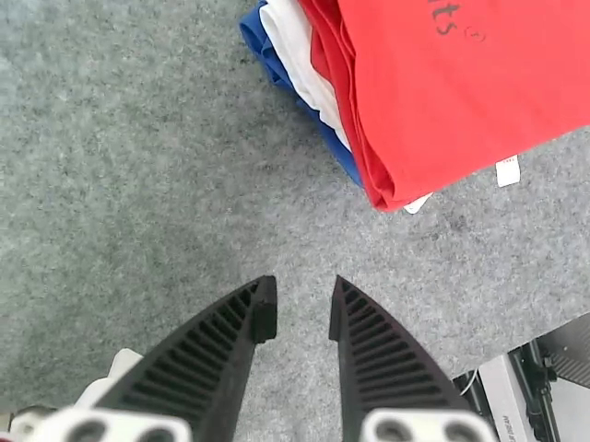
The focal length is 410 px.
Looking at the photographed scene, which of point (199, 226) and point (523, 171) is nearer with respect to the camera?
point (199, 226)

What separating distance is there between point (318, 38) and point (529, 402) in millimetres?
1073

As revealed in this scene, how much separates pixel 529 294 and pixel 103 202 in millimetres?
286

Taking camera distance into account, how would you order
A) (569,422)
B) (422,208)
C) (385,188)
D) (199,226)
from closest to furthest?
(385,188), (199,226), (422,208), (569,422)

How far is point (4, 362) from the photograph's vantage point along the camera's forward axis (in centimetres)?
20.1

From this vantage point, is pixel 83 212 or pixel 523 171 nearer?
pixel 83 212

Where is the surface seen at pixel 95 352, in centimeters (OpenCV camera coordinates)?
(-10.5, 6.6, 21.1)

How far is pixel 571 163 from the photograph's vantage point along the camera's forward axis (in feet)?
1.007

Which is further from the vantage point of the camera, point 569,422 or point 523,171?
point 569,422

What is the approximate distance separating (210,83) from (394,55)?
10.0 cm

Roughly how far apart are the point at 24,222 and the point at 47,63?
0.262 ft

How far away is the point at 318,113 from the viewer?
9.15 inches

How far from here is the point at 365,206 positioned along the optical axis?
0.261m

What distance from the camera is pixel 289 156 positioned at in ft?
0.804

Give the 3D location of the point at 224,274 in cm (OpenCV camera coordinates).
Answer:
(-4.5, 3.0, 23.6)

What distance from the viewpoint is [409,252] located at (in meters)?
0.272

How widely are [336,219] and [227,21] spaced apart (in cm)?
12.9

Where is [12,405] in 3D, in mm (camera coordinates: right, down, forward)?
(-142, 90, 201)

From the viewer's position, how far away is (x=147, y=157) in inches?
8.76

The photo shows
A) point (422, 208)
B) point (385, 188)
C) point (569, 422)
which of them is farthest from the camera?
point (569, 422)

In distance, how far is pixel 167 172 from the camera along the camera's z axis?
0.739 feet

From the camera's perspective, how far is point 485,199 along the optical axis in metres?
0.287

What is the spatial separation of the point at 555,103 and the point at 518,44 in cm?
3.7
